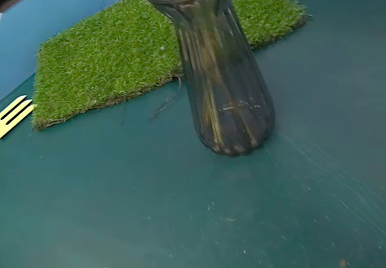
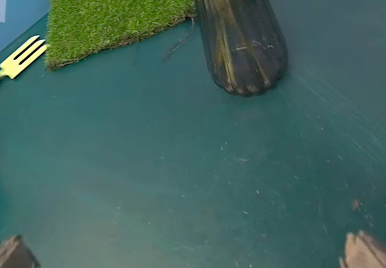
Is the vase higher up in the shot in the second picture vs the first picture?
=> yes
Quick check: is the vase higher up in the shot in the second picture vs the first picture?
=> yes
